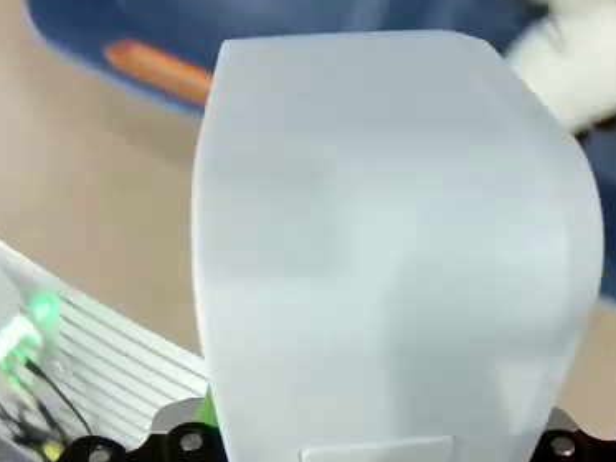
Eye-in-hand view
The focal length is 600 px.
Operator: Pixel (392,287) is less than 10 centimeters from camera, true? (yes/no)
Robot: Yes
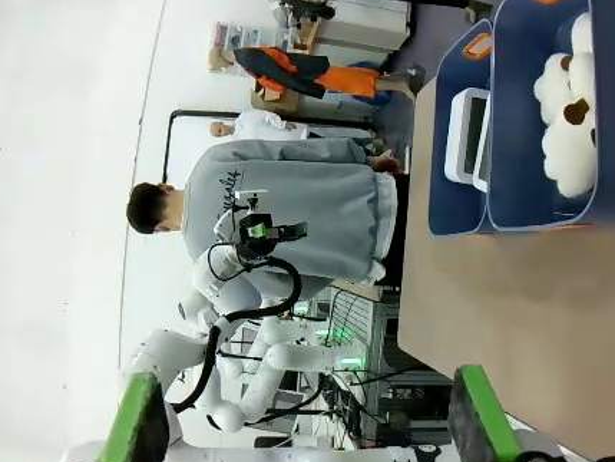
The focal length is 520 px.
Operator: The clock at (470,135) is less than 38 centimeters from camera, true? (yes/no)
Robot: No
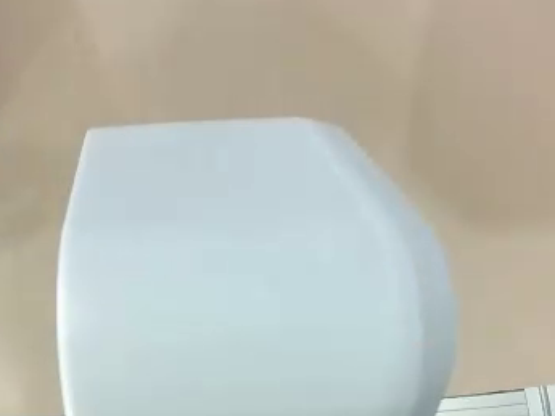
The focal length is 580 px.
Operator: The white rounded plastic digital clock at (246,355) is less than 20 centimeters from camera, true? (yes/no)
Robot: Yes
